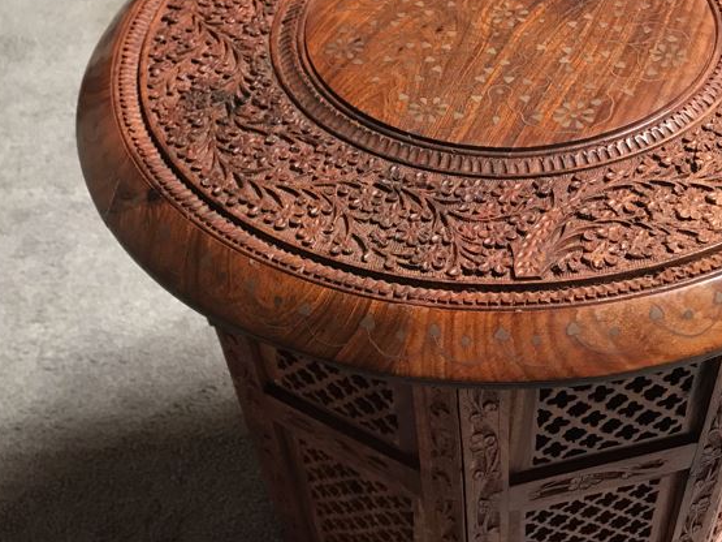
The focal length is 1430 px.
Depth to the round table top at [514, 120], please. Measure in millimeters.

That's 873 millimeters.

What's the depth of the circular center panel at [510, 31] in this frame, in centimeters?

The depth is 94.4 centimeters.

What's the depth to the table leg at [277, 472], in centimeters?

I'd say 101.8 centimeters.

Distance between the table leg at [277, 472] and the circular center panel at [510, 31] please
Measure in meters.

roughly 0.349 meters

